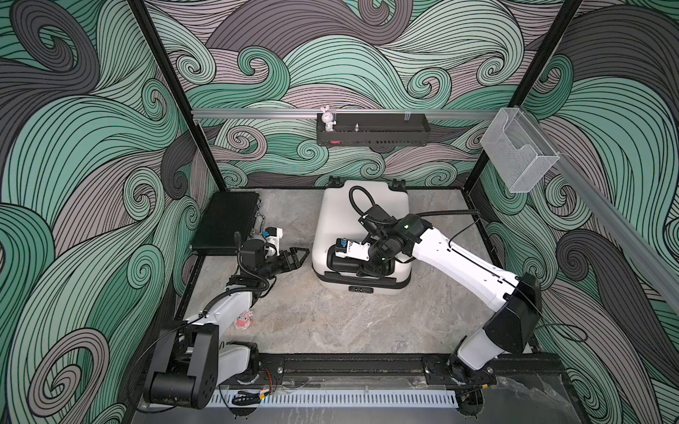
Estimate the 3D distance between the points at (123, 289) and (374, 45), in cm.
101.7
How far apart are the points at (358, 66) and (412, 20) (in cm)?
19.6
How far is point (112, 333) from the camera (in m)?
0.66
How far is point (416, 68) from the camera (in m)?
0.86
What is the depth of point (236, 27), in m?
0.78
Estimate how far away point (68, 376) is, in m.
0.54
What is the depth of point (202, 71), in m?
0.87
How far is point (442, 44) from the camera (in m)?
0.81
